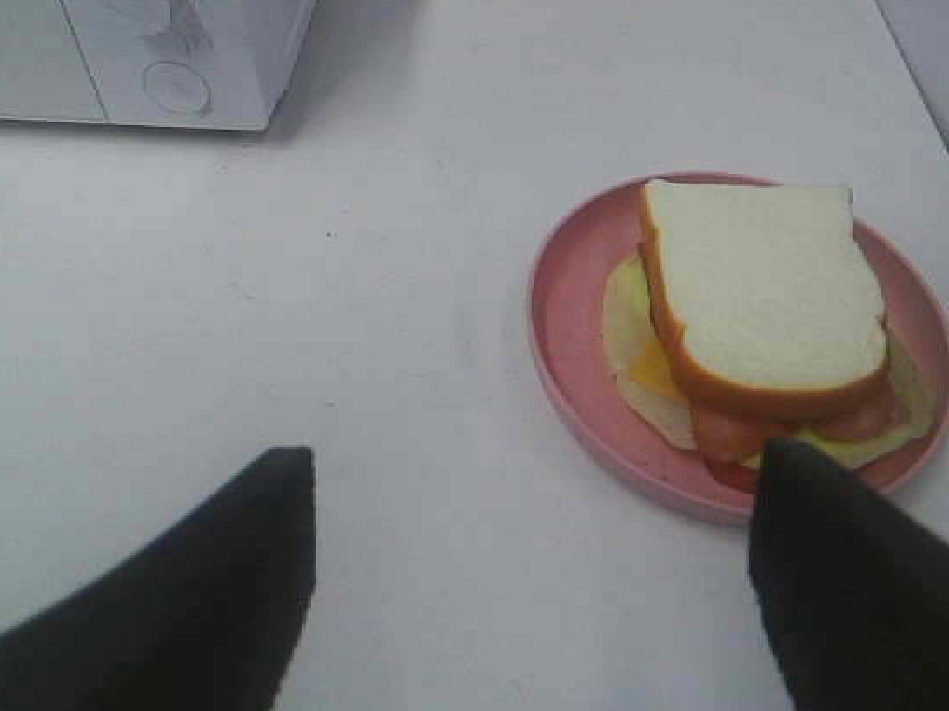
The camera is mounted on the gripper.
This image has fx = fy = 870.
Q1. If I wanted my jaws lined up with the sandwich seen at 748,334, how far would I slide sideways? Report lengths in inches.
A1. Right: 3.9 in.

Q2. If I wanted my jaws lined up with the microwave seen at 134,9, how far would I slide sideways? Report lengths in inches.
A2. Left: 7.4 in.

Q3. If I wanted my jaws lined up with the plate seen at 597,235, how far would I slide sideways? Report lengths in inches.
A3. Right: 1.6 in.

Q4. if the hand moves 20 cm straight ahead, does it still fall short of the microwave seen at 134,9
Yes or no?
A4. Yes.

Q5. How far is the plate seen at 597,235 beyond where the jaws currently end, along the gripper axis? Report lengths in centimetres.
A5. About 34.8 cm.

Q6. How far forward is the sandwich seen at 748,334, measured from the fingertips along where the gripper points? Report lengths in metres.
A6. About 0.247 m.

